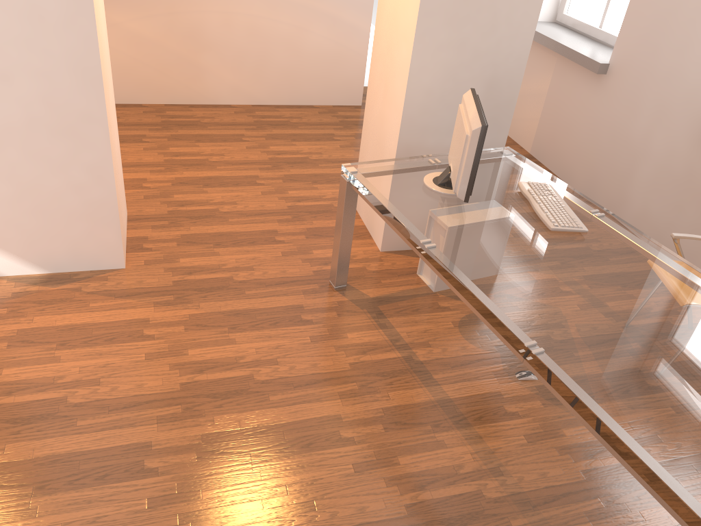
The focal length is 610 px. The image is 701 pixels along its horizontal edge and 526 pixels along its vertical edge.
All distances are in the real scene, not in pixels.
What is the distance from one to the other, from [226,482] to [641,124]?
3.62 meters

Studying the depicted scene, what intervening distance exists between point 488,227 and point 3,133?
230cm

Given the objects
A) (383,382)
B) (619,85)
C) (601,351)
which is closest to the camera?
(601,351)

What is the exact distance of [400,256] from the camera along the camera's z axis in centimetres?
384

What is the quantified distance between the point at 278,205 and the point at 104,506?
2420 mm

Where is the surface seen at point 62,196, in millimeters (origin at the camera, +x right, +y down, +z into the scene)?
(-1471, -338, 3103)

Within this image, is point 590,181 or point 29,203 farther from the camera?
point 590,181

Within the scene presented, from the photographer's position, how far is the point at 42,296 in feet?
10.3

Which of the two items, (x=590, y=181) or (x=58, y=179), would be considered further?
(x=590, y=181)

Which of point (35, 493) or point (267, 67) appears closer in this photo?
point (35, 493)

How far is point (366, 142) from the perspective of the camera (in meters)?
3.98

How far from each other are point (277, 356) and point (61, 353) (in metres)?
1.00

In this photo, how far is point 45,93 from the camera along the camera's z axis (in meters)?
2.81

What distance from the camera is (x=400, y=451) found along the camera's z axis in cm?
257

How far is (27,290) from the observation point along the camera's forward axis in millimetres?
3178

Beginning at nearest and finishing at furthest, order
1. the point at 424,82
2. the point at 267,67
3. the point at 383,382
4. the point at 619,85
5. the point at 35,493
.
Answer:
the point at 35,493 < the point at 383,382 < the point at 424,82 < the point at 619,85 < the point at 267,67

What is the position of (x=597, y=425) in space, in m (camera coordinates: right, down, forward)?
(0.74, 0.49, 1.82)

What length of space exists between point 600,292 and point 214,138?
3.61 m

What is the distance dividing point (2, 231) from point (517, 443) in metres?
2.73

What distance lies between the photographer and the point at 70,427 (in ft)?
8.16

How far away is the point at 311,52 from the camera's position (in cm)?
570

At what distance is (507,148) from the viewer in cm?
354

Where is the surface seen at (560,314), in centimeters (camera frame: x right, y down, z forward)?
(77, 19, 223)
